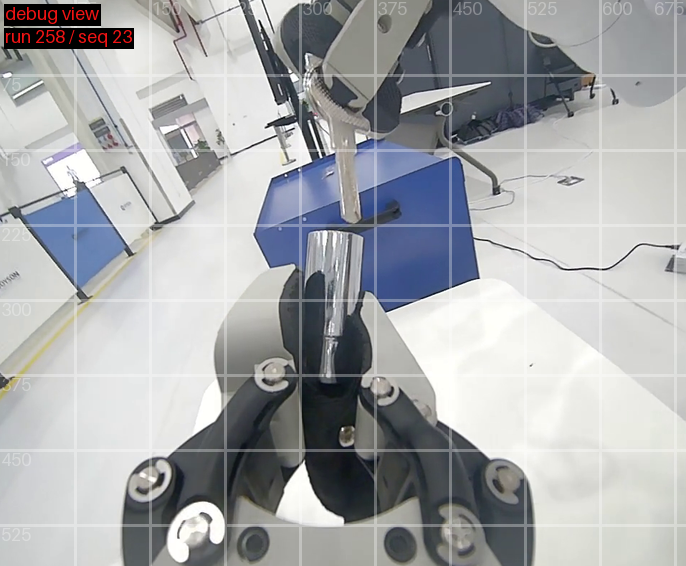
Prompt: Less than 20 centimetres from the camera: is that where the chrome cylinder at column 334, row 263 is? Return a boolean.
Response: true

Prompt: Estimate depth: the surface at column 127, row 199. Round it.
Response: 532 centimetres

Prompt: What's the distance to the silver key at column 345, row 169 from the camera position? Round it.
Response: 14 centimetres

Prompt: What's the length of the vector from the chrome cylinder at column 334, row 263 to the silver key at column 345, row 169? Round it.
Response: 4 centimetres

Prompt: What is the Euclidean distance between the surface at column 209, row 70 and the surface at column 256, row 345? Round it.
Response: 804 centimetres

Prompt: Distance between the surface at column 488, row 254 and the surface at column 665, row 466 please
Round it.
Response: 174 centimetres

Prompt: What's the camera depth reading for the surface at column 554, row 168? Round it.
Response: 257 centimetres

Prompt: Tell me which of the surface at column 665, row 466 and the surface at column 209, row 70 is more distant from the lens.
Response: the surface at column 209, row 70

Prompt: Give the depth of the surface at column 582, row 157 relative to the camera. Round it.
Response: 257 centimetres

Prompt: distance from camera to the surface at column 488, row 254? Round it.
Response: 193 centimetres

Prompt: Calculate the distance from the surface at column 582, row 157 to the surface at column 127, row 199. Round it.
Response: 589 centimetres

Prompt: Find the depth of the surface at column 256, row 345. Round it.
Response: 9 centimetres

